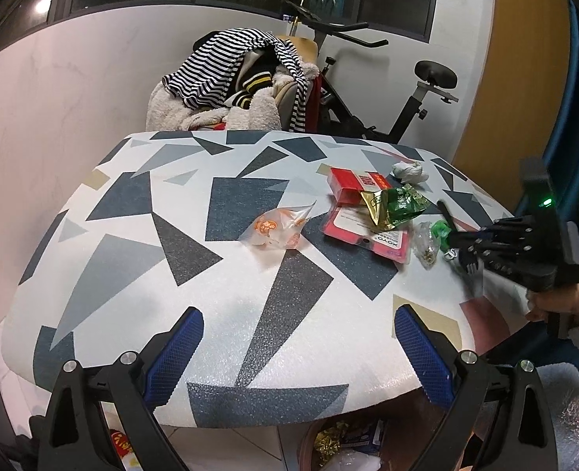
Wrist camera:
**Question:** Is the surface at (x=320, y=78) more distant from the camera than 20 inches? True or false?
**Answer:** True.

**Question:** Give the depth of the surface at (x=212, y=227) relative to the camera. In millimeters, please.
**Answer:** 273 millimeters.

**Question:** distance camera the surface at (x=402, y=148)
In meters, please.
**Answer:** 0.618 meters.

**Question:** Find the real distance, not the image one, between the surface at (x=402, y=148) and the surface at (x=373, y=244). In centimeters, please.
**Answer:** 50.3 centimeters.

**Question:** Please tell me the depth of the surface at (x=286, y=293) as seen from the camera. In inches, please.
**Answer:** 8.5 inches.

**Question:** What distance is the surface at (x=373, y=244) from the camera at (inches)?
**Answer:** 10.2 inches.

